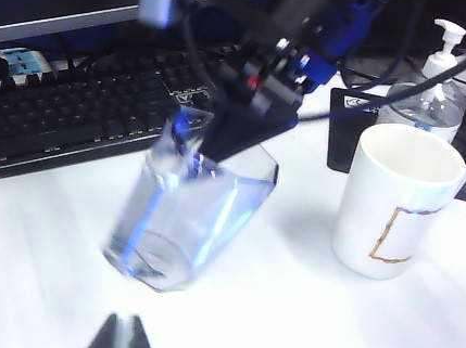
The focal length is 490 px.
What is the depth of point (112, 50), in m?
0.670
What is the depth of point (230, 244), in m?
0.470
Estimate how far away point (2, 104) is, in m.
0.556
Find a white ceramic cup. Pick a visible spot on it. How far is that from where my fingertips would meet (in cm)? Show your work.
Where the fingertips would meet: at (123, 323), depth ≈ 9.5 cm
White ceramic cup: at (390, 207), depth ≈ 39.8 cm
Forward = object depth − fingertip depth = 39.8 − 9.5 = 30.3 cm
Right of the fingertips ≈ 18.5 cm
Down from the fingertips ≈ 2.8 cm
Straight-line distance = √(forward² + right² + down²) = √(30.3² + 18.5² + 2.8²) = 35.6 cm
